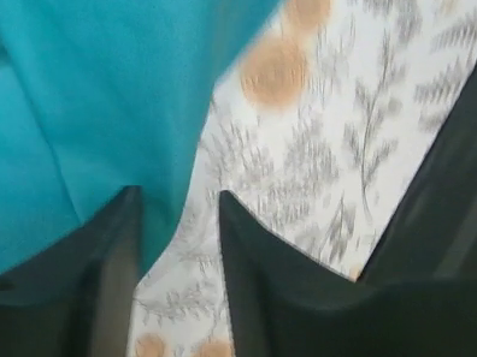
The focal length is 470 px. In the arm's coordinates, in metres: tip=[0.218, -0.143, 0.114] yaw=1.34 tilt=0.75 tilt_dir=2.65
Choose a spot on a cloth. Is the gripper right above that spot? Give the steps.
Cloth: pixel (43, 77)
Going straight down, the gripper lands at: (173, 194)
Offset right in the image ≈ -0.040 m
Offset up in the image ≈ 0.038 m
Image right, in the arm's axes = (cos(yaw), sin(yaw)) = (cos(1.34), sin(1.34)) = (0.229, 0.973)
Image up, in the arm's axes = (-sin(yaw), cos(yaw)) = (-0.973, 0.229)
Move = offset right × image right + offset up × image up = -0.040 × (0.229, 0.973) + 0.038 × (-0.973, 0.229) = (-0.046, -0.030) m
Goal = tip + move = (0.218, -0.143) + (-0.046, -0.030) = (0.172, -0.173) m
Length of the move = √((-0.046)² + (-0.030)²) = 0.055 m
Lined up (within 0.02 m)? 0.055 ≥ 0.02, so no
